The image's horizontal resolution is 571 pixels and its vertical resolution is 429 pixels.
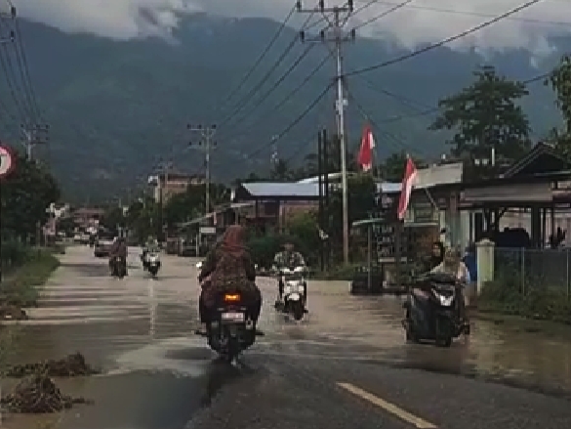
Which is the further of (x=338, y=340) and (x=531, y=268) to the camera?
(x=531, y=268)

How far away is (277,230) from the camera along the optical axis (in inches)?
2815

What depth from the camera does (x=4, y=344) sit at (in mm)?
16628

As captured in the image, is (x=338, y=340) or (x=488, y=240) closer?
(x=338, y=340)

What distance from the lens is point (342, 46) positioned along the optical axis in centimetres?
4810

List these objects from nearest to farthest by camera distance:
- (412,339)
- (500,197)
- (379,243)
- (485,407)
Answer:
(485,407), (412,339), (500,197), (379,243)

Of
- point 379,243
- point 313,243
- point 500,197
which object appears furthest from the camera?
point 313,243

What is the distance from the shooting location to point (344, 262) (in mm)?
49477

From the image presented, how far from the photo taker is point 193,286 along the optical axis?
123ft

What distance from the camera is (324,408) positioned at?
1073cm

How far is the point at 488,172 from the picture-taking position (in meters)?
47.0

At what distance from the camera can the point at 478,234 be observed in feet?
145

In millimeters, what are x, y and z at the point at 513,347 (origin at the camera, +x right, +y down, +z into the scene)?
(3377, 1963, 17558)

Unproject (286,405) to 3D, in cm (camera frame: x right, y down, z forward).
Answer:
(1, 176, 1100)

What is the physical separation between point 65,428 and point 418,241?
118 feet

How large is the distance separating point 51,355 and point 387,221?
24.9 m

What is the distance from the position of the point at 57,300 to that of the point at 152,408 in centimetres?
1829

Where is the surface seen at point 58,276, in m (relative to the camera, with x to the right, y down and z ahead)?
(-8.80, 2.38, 45.88)

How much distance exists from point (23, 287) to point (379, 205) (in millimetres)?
26090

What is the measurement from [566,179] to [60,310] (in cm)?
1167

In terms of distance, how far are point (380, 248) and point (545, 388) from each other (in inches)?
1064

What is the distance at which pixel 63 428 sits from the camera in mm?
10025

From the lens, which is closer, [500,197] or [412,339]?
[412,339]
